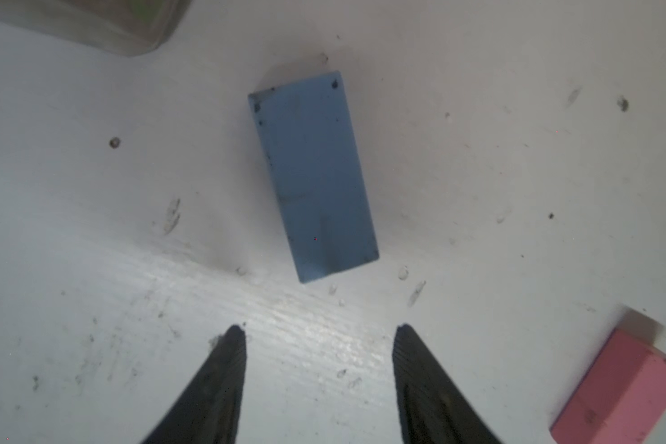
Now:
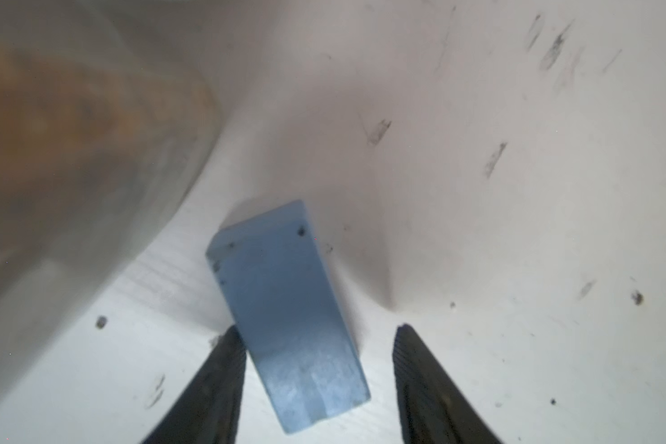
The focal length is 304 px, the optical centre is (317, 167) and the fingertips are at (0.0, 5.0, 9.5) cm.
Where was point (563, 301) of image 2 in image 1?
[554, 108]
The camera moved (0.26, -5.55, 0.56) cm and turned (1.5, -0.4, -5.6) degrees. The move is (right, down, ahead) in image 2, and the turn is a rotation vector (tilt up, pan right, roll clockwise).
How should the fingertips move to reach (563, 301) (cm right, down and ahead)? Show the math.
In image 1: (554, 108)
Lens distortion: small
With the camera's turn undone = (554, 108) rotated by (-1.5, 0.4, 5.6) degrees = (561, 139)
Disparity in y = 139 - 301 = -162 px
Pixels from centre = 139 - 167 = -28 px
Depth = (focal length × move down - pixels from centre × move ahead) / disparity = (304 × (-5.55) - (-28) × 0.56) / (-162) = (-1687.2 - (-15.68)) / (-162) = -1671.52 / (-162) = 10.3 cm
Right of the camera ≈ 8.3 cm
Down from the camera ≈ 4.3 cm
Offset = (right, down, depth) - fingertips = (8.3, 4.3, 10.3) - (0.0, 5.0, 9.5) = (8.3, -0.7, 0.8) cm
Would the fingertips close on that exact spot? no
